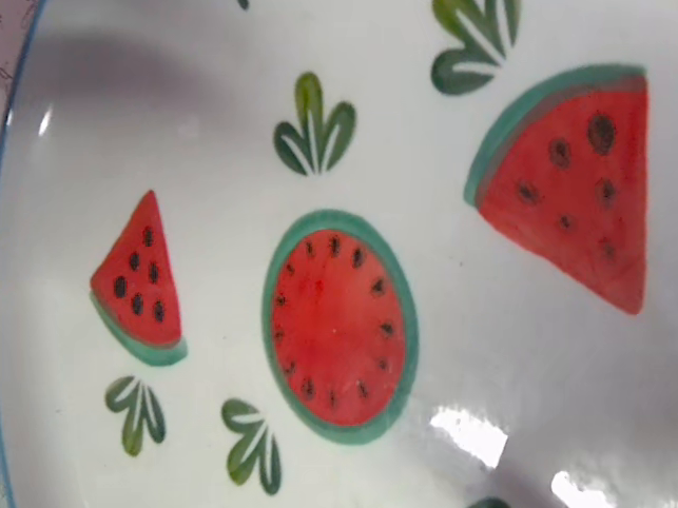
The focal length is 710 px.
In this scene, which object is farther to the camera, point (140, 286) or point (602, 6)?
point (140, 286)

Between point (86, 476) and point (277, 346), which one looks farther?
point (86, 476)

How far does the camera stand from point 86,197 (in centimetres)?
19.1

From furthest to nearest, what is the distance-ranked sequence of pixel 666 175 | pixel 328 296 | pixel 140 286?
pixel 140 286 > pixel 328 296 > pixel 666 175

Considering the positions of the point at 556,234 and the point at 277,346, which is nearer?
the point at 556,234

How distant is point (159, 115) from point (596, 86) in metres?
0.11

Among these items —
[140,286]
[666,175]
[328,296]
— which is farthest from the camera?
[140,286]

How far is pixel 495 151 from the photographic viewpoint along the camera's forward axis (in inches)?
4.38

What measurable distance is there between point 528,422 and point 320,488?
0.05 metres

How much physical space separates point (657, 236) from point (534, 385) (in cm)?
3.1

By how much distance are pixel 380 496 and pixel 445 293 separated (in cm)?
4.0

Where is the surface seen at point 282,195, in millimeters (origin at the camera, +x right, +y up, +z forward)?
(-10, 11, 150)

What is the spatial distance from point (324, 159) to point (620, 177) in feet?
0.20

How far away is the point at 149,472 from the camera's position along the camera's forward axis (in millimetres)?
187

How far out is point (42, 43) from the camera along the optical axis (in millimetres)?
182

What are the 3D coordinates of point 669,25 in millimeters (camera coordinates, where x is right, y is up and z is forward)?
(43, 28, 86)

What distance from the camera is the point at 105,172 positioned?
18.7cm

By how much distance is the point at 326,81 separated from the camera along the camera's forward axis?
0.451ft

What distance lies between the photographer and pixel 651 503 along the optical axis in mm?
95

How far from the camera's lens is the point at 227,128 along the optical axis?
16.0 cm

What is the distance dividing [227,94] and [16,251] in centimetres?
7.7

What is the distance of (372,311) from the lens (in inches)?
5.27

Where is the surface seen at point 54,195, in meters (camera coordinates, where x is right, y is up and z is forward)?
(-0.065, 0.013, 0.196)
